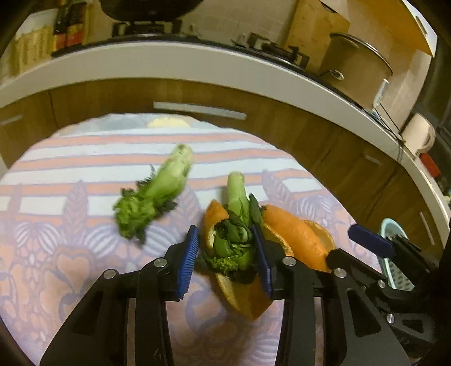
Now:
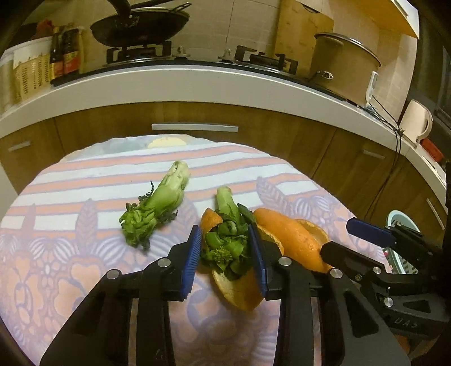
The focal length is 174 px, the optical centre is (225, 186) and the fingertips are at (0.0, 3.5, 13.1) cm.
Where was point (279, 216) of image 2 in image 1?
[287, 215]
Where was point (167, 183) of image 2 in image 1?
[169, 168]
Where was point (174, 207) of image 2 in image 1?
[175, 196]
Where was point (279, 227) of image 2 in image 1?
[287, 227]
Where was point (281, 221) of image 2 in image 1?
[290, 222]
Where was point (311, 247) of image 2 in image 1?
[318, 252]
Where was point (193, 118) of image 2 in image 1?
[198, 100]
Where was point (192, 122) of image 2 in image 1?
[197, 104]
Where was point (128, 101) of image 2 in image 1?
[130, 76]
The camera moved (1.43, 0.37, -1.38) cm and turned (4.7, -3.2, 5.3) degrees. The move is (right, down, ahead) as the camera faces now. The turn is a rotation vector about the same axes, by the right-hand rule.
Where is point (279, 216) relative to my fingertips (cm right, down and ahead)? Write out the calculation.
In image 1: (287, 215)
Lens distortion: too large to triangulate
Estimated depth ≈ 14.2 cm
Right of the camera ≈ 4.6 cm
Down from the camera ≈ 2.5 cm
Offset = (right, down, depth) − fingertips = (4.6, 2.5, 14.2) − (0.0, 3.5, 13.1) = (4.6, -1.0, 1.1) cm
Would the fingertips close on that exact spot? maybe
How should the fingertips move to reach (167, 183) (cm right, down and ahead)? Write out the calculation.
In image 1: (169, 168)
Lens distortion: small
With the camera's turn undone = (169, 168) rotated by (-4.7, 3.2, -5.3) degrees = (179, 187)
Parallax in x = 179 − 167 = 12 px
Pixels from centre = 179 − 225 = -46 px
Depth = (focal length × move right − pixels from centre × move ahead) / parallax = (174 × 1.43 − (-46) × (-1.38)) / 12 = (248.82 − 63.48) / 12 = 185.34 / 12 = 15.4 cm
Right of the camera ≈ -5.4 cm
Down from the camera ≈ -0.3 cm
Offset = (right, down, depth) − fingertips = (-5.4, -0.3, 15.4) − (0.0, 3.5, 13.1) = (-5.4, -3.8, 2.3) cm
Would the fingertips close on that exact spot? no
